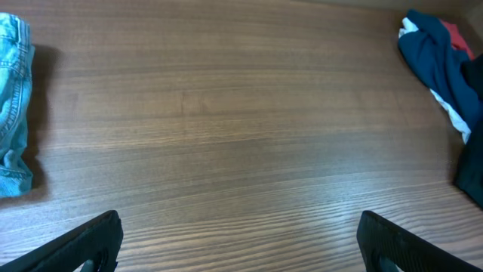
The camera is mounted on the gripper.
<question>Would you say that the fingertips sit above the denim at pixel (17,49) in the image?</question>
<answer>no</answer>
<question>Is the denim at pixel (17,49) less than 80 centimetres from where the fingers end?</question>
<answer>yes</answer>
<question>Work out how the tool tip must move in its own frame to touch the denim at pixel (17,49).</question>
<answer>left by 31.1 centimetres, up by 3.3 centimetres, forward by 28.4 centimetres</answer>
